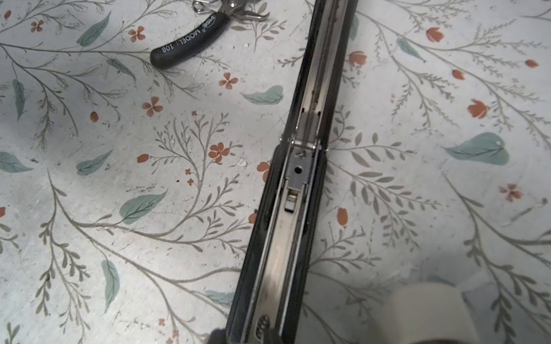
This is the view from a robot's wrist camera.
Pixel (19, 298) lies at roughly 14.5 centimetres from the camera.
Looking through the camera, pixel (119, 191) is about 16.7 centimetres away.
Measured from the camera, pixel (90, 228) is 15.9 centimetres away.
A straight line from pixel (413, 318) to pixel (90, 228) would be 17.2 centimetres long.
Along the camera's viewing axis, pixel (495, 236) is 16.1 centimetres out.
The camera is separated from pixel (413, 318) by 8.7 centimetres.
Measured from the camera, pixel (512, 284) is 15.4 centimetres away.
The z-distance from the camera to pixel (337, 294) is 15.0 centimetres.
